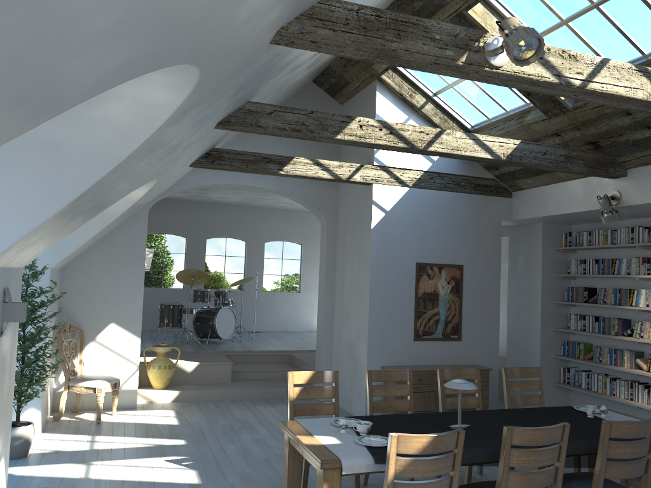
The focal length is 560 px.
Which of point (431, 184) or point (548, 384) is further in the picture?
point (548, 384)

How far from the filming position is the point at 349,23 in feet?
10.0

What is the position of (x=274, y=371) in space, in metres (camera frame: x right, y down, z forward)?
(-0.82, 2.07, 9.16)

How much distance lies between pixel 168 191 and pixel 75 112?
492 cm

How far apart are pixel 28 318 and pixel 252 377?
4.31 m

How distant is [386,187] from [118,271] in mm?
3728

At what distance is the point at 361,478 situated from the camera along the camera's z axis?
5200 mm

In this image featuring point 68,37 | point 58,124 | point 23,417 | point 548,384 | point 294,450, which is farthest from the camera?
point 548,384

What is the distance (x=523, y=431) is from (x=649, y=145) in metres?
3.91

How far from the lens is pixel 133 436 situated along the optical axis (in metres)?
6.22

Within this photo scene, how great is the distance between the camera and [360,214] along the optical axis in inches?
305

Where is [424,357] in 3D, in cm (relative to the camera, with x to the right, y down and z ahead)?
(133, 152, 755)

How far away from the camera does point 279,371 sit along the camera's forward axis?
30.1 ft

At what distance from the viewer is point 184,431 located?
6500 millimetres

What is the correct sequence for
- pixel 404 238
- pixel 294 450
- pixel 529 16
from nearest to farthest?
pixel 294 450, pixel 529 16, pixel 404 238

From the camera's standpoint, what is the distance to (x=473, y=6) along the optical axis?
5428mm

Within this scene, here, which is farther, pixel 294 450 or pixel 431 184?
pixel 431 184

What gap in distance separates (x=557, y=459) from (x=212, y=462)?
3330mm

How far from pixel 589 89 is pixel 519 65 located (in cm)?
76

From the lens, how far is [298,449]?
154 inches

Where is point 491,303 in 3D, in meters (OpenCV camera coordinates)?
(2.34, 0.84, 7.95)

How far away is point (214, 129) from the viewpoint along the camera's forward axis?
16.7 feet

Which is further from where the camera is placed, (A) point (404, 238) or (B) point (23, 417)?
(A) point (404, 238)
